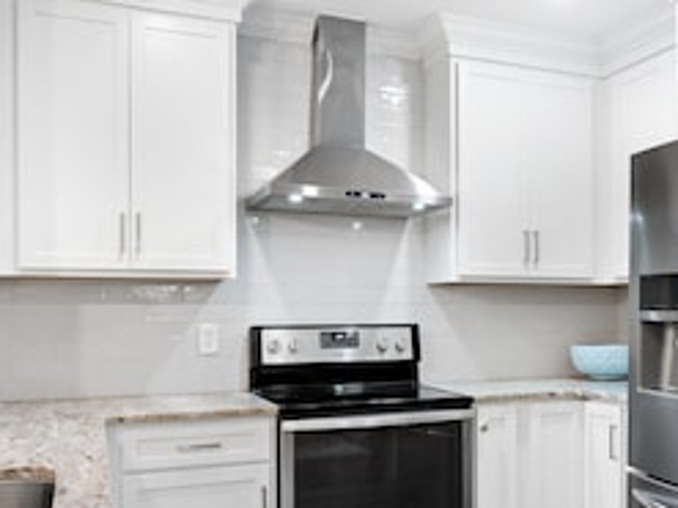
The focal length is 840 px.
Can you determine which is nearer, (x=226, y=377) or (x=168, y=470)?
(x=168, y=470)

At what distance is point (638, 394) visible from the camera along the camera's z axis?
2511 mm

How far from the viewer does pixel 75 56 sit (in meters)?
3.18

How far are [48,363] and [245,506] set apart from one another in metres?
0.97

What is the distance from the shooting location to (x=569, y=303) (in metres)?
3.99

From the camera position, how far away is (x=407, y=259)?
3790mm

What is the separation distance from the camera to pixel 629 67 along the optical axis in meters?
3.59

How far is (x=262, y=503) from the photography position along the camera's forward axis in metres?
2.91

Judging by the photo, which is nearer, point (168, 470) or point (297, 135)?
point (168, 470)

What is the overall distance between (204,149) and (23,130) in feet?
1.94

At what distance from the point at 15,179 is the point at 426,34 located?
69.0 inches

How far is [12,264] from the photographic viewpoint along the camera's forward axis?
3050 millimetres

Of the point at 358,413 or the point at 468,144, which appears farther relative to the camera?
the point at 468,144

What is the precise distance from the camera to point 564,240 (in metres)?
3.67

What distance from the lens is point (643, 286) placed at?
8.35 feet

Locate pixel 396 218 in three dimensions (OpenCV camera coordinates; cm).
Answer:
(27, -15, 377)

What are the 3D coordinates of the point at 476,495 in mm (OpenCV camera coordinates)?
(532, 935, 3126)

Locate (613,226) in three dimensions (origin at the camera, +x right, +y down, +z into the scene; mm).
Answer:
(1227, -122, 3626)

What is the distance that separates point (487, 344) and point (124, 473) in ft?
5.74

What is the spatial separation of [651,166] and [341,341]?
1.57 m

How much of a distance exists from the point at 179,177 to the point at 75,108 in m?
0.40
